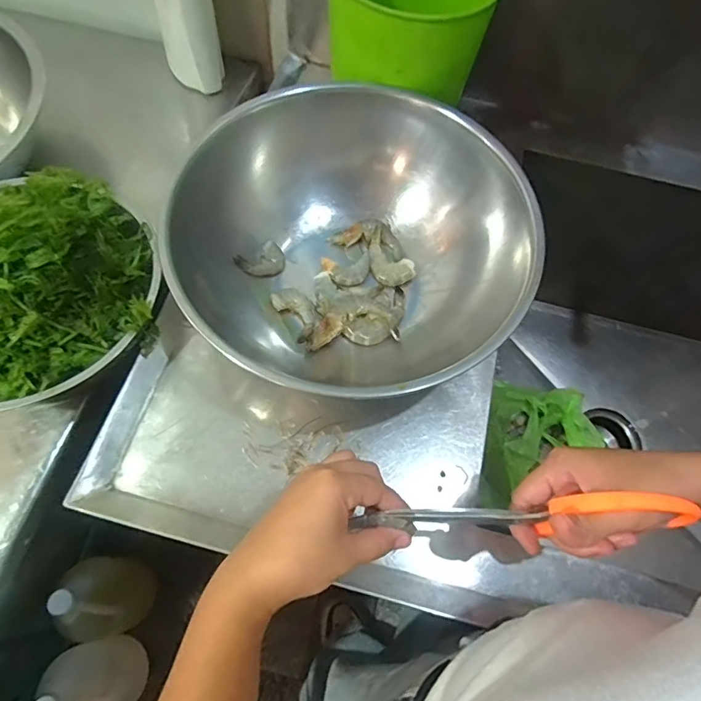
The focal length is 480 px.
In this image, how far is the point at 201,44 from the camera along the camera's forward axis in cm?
61.4

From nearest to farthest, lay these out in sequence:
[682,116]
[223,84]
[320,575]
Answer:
[320,575], [682,116], [223,84]

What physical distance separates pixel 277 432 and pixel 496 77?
1.690ft

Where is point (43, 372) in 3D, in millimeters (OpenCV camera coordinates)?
(-255, 18, 399)

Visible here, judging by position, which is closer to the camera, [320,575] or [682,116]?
[320,575]

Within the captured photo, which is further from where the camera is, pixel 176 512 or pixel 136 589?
pixel 136 589

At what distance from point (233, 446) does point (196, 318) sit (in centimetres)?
12.7

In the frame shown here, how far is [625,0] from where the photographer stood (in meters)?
0.498

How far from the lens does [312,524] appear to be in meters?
0.274

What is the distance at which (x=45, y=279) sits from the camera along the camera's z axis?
1.275ft

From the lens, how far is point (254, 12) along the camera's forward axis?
0.659m

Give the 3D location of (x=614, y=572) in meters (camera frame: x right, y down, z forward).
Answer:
(0.221, 0.186, 0.402)

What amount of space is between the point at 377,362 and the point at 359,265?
0.351 ft

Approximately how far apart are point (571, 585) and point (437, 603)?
0.114 m

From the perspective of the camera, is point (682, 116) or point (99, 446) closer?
point (99, 446)

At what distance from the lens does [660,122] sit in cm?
60.9

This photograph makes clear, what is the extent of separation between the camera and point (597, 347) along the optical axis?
2.758 ft

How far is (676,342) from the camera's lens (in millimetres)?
871

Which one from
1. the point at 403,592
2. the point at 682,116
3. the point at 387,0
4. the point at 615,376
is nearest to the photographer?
the point at 403,592

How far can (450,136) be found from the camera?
45.2 centimetres

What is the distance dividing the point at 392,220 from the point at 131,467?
0.354m

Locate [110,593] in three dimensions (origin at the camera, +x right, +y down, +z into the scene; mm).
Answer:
(-472, 478, 944)

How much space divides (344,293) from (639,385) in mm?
614
